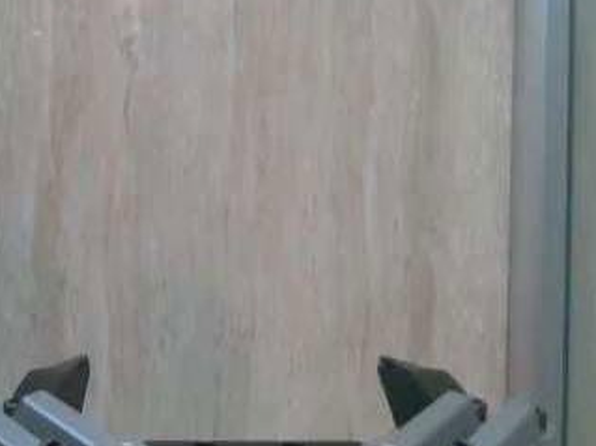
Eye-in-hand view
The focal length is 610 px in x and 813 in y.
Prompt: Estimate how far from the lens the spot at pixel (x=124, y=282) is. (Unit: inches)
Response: 21.0

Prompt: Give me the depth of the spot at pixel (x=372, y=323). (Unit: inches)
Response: 23.5

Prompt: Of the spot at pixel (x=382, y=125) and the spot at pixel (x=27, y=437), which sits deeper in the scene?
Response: spot at pixel (x=382, y=125)

